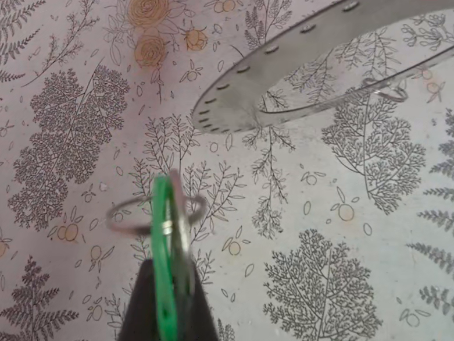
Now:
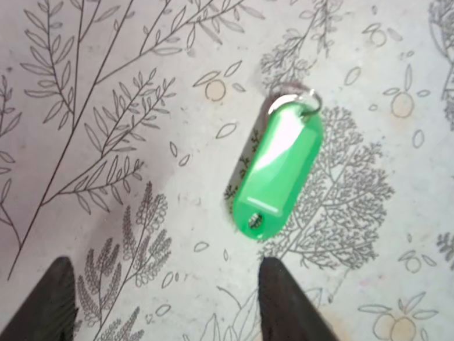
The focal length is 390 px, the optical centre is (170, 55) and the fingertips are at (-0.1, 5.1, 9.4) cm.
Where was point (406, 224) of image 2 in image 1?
[390, 290]
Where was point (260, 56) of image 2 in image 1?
[250, 219]
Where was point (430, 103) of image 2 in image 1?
[363, 204]
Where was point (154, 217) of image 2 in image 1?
out of view
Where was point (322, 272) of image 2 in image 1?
out of view
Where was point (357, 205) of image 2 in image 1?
[350, 289]
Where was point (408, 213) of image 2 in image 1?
[388, 282]
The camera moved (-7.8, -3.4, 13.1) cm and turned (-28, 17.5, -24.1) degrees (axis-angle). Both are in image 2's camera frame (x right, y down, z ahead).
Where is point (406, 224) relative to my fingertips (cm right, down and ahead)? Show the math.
In image 1: (390, 290)
Lens distortion: small
With the camera's turn undone = (390, 290) rotated by (28, -17.5, 24.1) degrees = (180, 100)
Parallax in x = 180 - 406 = -226 px
Pixels from centre = 180 - 170 = 10 px
Depth = (focal length * move right - pixels from centre * move ahead) / parallax = (390 * (-7.8) - 10 * 13.1) / (-226) = (-3042 - 131) / (-226) = -3173 / (-226) = 14.0 cm
Right of the camera: about 8.5 cm
Down from the camera: about 5.6 cm
Offset = (right, down, depth) - fingertips = (8.5, 5.6, 14.0) - (-0.1, 5.1, 9.4) = (8.6, 0.5, 4.6) cm
Between the fingers? no
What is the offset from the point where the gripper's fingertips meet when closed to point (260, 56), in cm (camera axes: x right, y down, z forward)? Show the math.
In image 1: (250, 219)
Lens distortion: small
With the camera's turn undone = (250, 219) rotated by (28, -17.5, 24.1) degrees = (100, 16)
Parallax in x = 100 - 260 = -160 px
Pixels from centre = 100 - 170 = -70 px
Depth = (focal length * move right - pixels from centre * move ahead) / parallax = (390 * (-7.8) - (-70) * 13.1) / (-160) = (-3042 - (-917)) / (-160) = -2125 / (-160) = 13.3 cm
Right of the camera = (x - centre x) * depth / focal length = (260 - 170) * 13.3 / 390 = 3.1 cm
Down from the camera = (y - centre y) * depth / focal length = (56 - 55) * 13.3 / 390 = 0.0 cm
Offset = (right, down, depth) - fingertips = (3.1, 0.0, 13.3) - (-0.1, 5.1, 9.4) = (3.2, -5.1, 3.9) cm
Between the fingers? no
